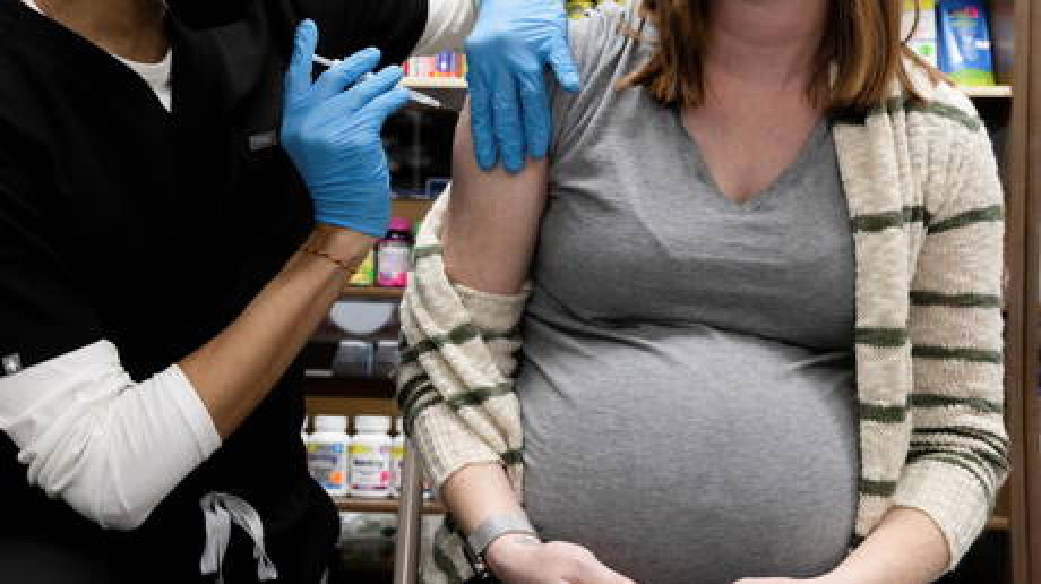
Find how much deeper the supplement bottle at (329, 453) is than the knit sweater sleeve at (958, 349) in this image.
About 3.1 feet further away.
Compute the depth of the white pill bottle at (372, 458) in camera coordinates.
It's about 7.5 feet away.
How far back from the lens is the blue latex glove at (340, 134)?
4.5 feet or so.
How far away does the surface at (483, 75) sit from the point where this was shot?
The camera is 4.4 feet from the surface at (483, 75).
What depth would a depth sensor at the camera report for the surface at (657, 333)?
It's roughly 4.4 feet from the lens.
